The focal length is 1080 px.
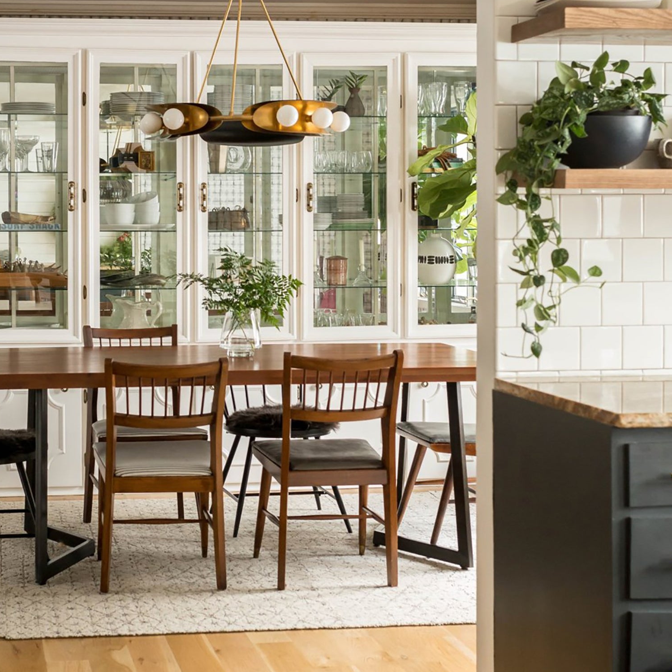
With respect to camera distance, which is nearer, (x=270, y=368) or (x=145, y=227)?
(x=270, y=368)

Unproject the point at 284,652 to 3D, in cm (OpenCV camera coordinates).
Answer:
(-16, 96, 331)

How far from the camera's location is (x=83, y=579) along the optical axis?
4.01 metres

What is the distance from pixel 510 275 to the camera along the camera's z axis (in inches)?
103

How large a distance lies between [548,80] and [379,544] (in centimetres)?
240

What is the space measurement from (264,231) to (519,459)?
3.37 metres

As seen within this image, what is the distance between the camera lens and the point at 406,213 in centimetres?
567

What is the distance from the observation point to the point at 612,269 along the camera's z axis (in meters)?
2.69

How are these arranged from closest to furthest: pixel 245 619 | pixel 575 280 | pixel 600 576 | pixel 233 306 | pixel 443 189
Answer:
pixel 600 576 → pixel 575 280 → pixel 245 619 → pixel 233 306 → pixel 443 189

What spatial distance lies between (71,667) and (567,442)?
1708 millimetres

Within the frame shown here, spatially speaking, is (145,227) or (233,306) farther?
(145,227)

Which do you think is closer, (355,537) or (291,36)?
(355,537)

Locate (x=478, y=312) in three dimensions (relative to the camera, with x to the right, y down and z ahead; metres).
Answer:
(0.36, -0.06, 2.71)

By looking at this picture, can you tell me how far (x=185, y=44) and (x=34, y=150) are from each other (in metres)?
0.94

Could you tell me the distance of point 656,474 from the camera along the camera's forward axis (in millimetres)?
2090

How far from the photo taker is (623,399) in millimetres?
2259

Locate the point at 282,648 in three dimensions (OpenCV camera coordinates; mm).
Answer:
(-164, 962, 3340)

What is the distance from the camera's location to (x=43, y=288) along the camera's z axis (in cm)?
549

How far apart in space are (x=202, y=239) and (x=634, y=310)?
3229mm

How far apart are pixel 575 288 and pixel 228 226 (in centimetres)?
321

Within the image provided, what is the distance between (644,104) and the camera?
2537 mm

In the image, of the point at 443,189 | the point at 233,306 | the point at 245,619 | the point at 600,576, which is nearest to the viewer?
the point at 600,576

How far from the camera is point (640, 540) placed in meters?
2.09
